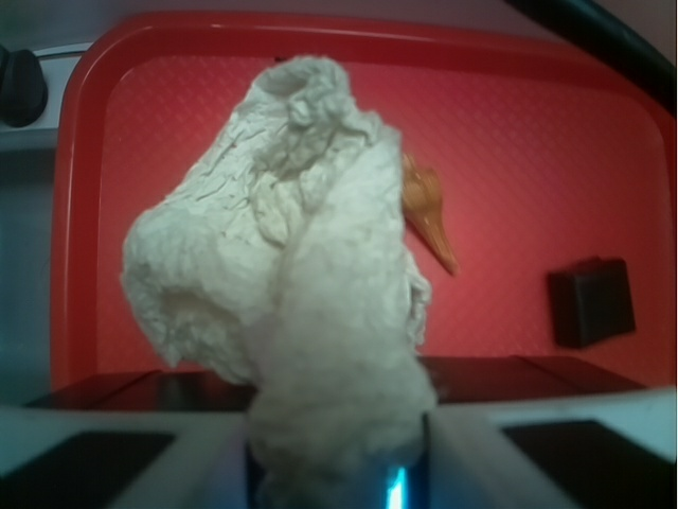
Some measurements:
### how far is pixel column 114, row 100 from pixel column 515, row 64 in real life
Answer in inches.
roughly 9.7 inches

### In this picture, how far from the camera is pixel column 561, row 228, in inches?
roughly 8.6 inches

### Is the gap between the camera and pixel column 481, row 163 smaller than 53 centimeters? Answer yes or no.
yes

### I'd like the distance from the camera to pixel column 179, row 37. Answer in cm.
roughly 18.9 centimeters

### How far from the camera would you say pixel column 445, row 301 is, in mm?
roughly 209 millimeters

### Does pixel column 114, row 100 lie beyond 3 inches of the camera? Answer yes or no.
yes

